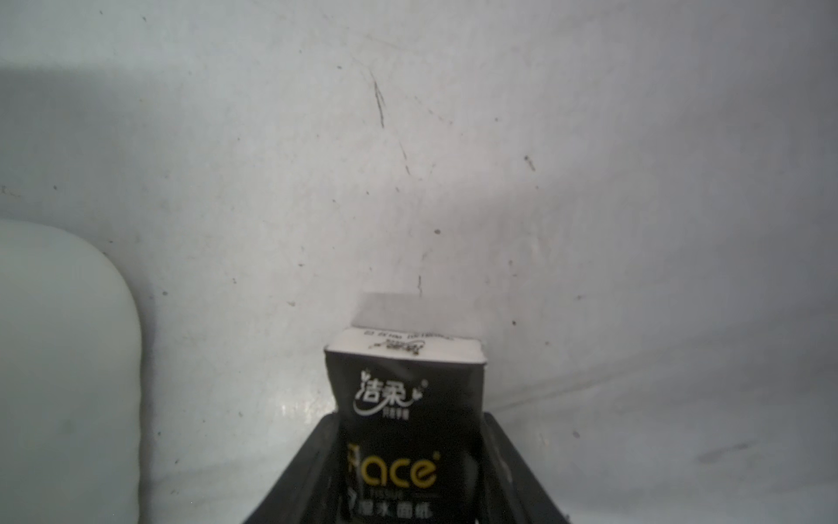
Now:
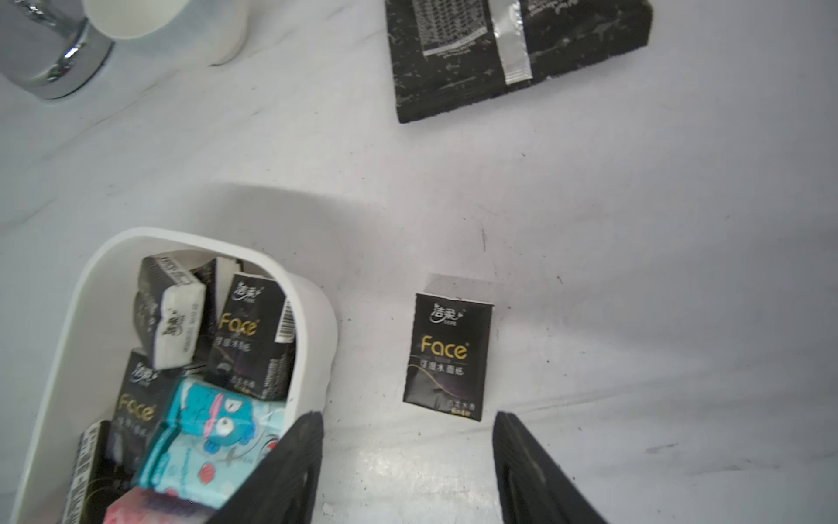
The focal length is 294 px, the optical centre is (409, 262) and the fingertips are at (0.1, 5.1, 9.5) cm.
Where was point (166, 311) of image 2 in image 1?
out of view
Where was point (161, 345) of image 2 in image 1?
out of view
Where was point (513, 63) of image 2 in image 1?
out of view
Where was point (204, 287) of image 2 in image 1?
out of view
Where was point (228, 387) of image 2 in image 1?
out of view
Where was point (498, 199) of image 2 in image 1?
[399, 12]
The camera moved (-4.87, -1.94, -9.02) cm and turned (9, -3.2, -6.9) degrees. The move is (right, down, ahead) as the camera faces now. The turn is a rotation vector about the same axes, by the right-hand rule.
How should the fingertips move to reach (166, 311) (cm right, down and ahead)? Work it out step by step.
In image 1: out of view, so can't triangulate
Estimated depth: about 16.3 cm
Right of the camera = (x - centre x) * depth / focal length = (166 - 409) * 16.3 / 294 = -13.5 cm
Down from the camera = (y - centre y) * depth / focal length = (311 - 262) * 16.3 / 294 = 2.7 cm
From the fingertips = (right, down, depth) - fingertips = (-13.5, 2.7, 16.3) - (0.1, 5.1, 9.5) = (-13.6, -2.4, 6.8) cm
If I closed now, would that point be between the fingertips? no
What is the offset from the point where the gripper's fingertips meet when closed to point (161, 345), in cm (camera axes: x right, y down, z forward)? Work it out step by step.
In image 1: out of view, so can't triangulate
Estimated depth: about 16.5 cm
Right of the camera: about -13.9 cm
Down from the camera: about 4.4 cm
From the fingertips = (right, down, depth) - fingertips = (-13.9, 4.4, 16.5) - (0.1, 5.1, 9.5) = (-14.0, -0.7, 7.0) cm
If I closed now, would that point be between the fingertips? no
